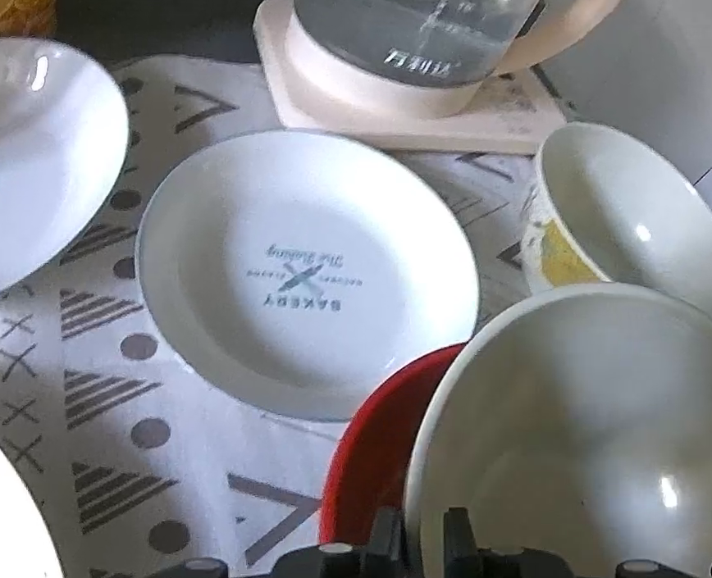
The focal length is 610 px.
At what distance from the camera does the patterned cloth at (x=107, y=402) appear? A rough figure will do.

26 cm

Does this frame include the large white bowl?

yes

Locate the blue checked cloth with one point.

no blue checked cloth visible

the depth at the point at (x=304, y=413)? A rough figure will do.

27 cm

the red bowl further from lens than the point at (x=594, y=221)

no

